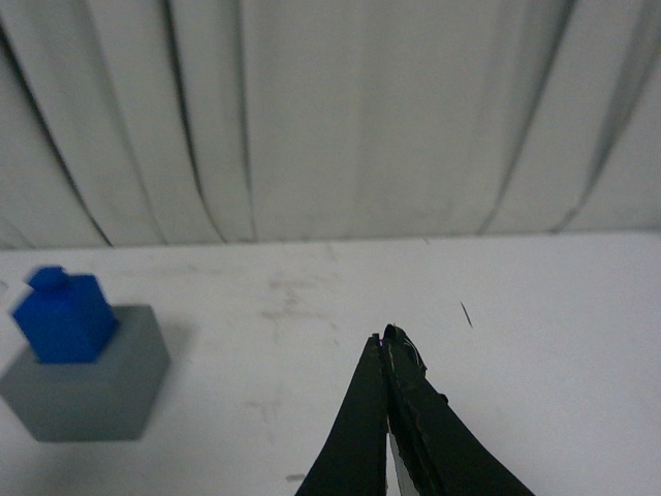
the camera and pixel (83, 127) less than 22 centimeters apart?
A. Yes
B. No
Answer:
B. No
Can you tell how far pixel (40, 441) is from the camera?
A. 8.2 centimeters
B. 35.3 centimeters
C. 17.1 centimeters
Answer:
B. 35.3 centimeters
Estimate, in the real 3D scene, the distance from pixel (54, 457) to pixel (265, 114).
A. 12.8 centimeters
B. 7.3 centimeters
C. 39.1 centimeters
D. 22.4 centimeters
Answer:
C. 39.1 centimeters
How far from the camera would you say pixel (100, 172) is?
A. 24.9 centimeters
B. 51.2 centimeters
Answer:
B. 51.2 centimeters
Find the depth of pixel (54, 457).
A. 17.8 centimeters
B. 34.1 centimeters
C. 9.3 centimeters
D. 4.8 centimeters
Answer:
B. 34.1 centimeters
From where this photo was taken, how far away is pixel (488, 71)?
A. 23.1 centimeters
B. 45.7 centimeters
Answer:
B. 45.7 centimeters
